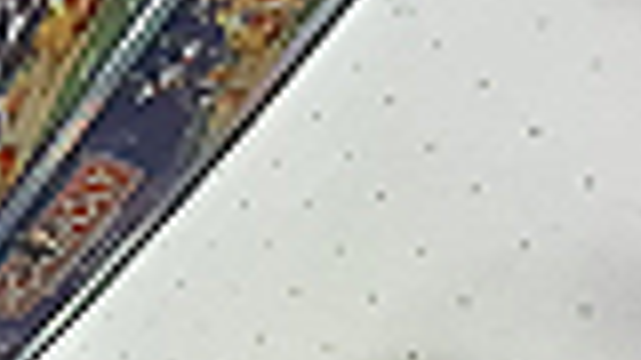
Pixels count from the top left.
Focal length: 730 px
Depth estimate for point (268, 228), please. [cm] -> 29.4cm
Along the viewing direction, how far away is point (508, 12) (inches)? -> 9.4in
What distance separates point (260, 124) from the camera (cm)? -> 31.0cm
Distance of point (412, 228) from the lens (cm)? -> 24.6cm
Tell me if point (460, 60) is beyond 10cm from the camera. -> yes
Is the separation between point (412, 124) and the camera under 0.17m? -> no
